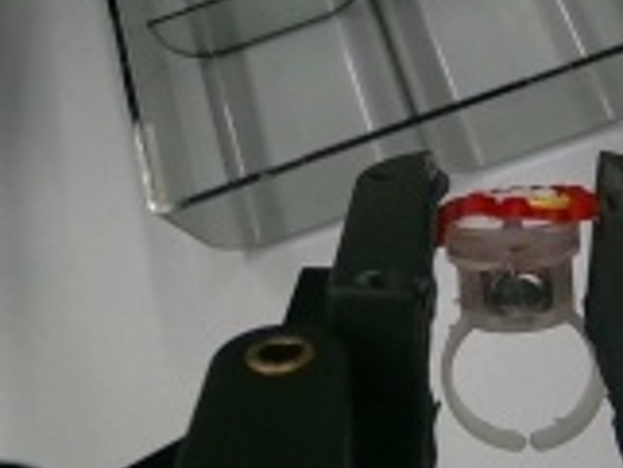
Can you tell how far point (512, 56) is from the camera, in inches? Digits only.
9.1

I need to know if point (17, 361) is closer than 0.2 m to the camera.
No

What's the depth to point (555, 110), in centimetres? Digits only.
19.7

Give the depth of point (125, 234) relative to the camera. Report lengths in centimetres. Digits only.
24.6

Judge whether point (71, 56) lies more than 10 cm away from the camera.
Yes

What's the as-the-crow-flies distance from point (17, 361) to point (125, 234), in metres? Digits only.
0.044

